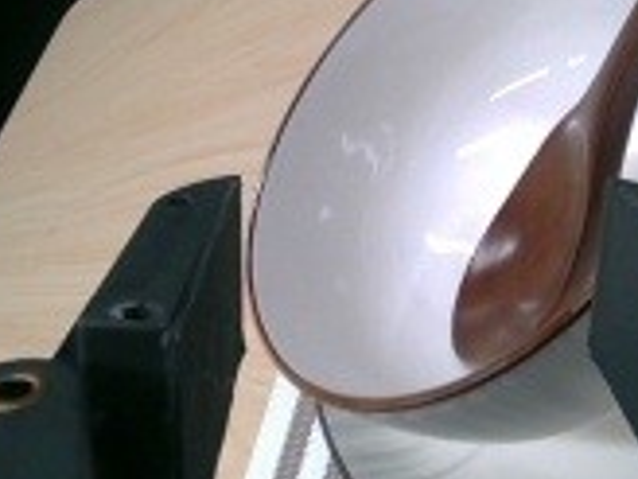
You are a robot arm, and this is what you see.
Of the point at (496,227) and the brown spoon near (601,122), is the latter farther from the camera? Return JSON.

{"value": false}

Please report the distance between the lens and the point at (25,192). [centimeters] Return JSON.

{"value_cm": 59.8}

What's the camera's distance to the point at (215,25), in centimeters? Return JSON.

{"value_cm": 48.2}

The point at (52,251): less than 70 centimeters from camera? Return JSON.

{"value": true}

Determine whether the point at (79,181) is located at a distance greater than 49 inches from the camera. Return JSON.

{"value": false}

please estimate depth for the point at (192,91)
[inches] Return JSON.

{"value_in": 18.2}

